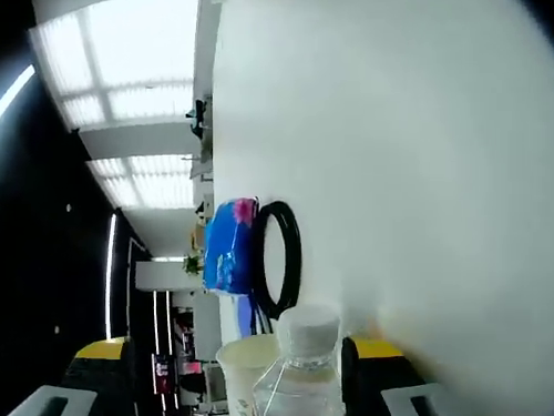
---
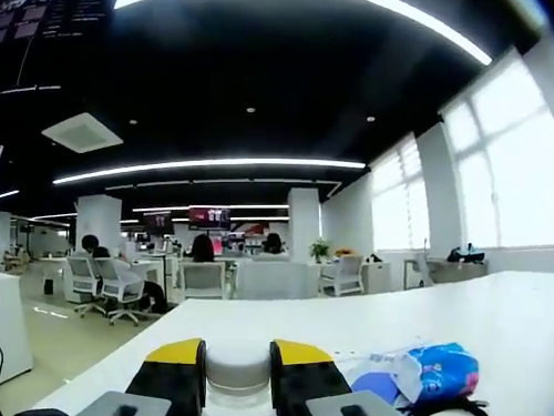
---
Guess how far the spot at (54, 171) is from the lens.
Around 340.5cm.

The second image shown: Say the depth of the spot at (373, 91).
The spot at (373, 91) sits about 251.4cm away.

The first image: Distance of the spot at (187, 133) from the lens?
Depth: 280.1cm.

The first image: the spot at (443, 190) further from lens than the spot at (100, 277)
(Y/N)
N

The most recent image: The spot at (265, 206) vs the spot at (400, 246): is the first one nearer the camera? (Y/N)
N

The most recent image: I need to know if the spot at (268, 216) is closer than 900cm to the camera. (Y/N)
Y

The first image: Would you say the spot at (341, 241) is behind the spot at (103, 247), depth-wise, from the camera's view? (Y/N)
N

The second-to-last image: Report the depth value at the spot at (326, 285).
15.5cm from the camera.

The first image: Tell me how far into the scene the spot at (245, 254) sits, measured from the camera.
Maybe 30.7cm.

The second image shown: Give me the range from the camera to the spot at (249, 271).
Roughly 145.4cm.

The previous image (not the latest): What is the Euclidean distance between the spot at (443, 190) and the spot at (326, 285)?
I get 10.6cm.

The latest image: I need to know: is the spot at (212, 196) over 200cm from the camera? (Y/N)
Y

